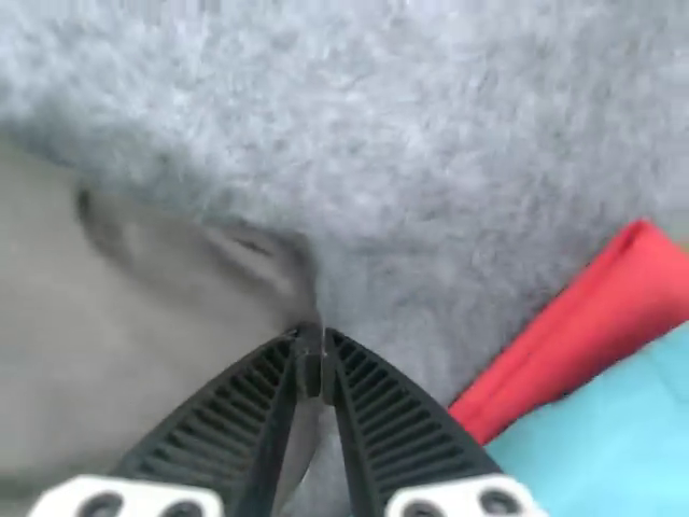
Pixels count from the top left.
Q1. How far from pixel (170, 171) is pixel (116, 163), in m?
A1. 0.013 metres.

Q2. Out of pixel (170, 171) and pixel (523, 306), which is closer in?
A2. Pixel (170, 171).

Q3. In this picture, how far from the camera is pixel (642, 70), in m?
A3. 0.133 metres.

